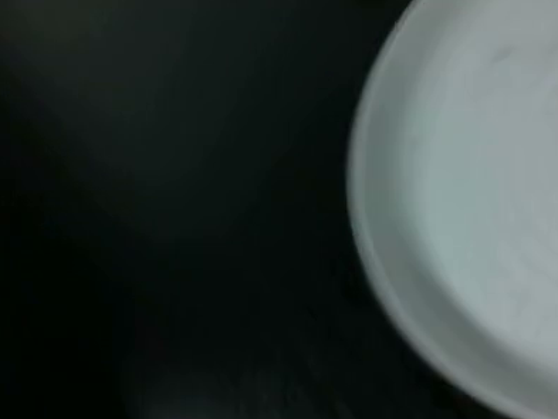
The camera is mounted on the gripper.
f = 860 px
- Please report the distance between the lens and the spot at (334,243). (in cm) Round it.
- 34 cm.
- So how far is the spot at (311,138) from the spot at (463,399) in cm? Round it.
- 13 cm.
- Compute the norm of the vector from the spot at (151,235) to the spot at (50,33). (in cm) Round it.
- 13 cm.
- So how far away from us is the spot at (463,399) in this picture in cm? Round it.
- 30 cm.
